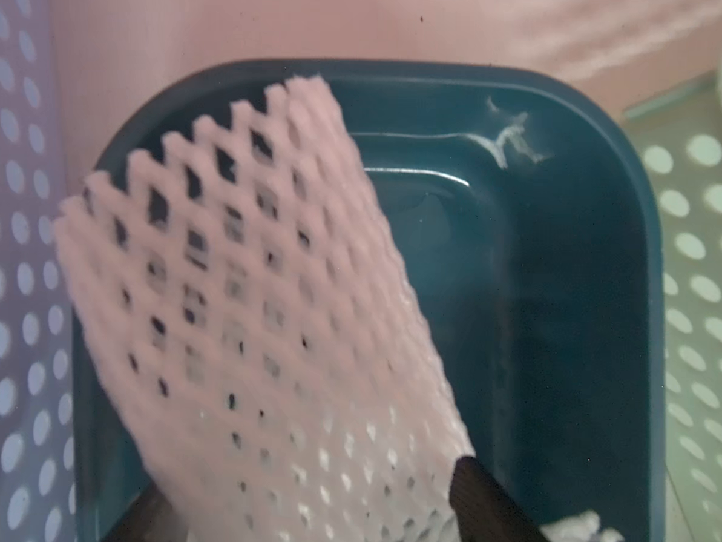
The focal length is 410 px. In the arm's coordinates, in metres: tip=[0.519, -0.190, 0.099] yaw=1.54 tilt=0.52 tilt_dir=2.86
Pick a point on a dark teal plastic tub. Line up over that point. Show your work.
Dark teal plastic tub: pixel (619, 178)
Spot straight below the gripper: (297, 388)
Offset right in the picture ≈ 0.092 m
Offset up in the picture ≈ 0.071 m
Picture right, in the arm's axes = (cos(yaw), sin(yaw)) = (cos(1.54), sin(1.54)) = (0.031, 1.000)
Picture up, in the arm's axes = (-sin(yaw), cos(yaw)) = (-1.000, 0.031)
Move = offset right · picture right + offset up · picture up = 0.092 · (0.031, 1.000) + 0.071 · (-1.000, 0.031) = (-0.068, 0.094) m
Target = tip + move = (0.519, -0.190) + (-0.068, 0.094) = (0.451, -0.096) m
Distance to move = √((-0.068)² + 0.094²) = 0.116 m
Lined up to begin with (within 0.02 m)? 0.116 ≥ 0.02, so no
